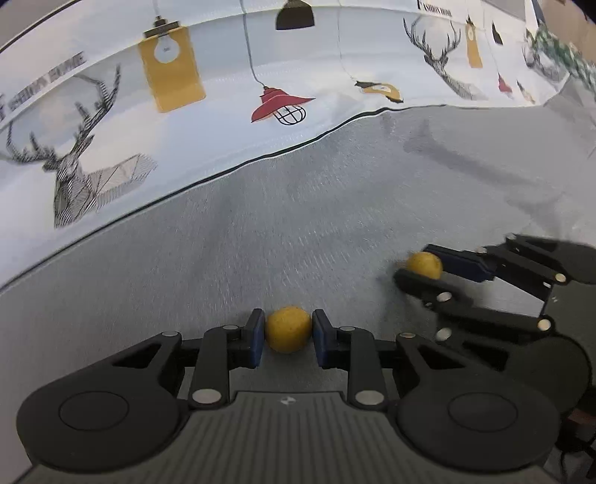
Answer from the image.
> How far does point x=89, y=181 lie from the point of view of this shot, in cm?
~22.1 centimetres
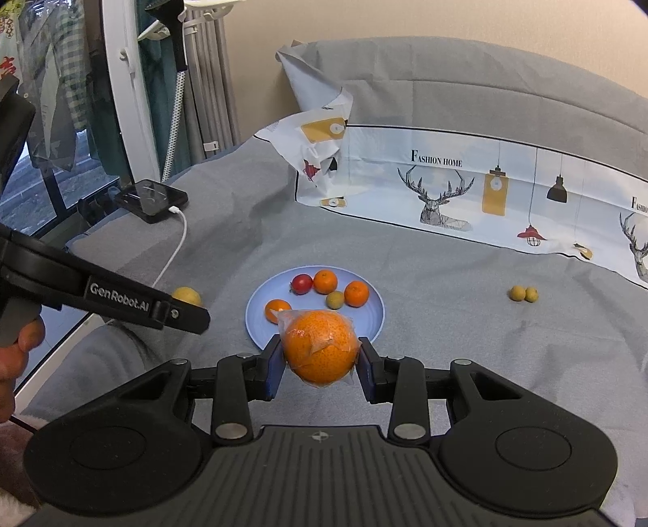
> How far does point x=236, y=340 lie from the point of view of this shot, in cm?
~40.8 centimetres
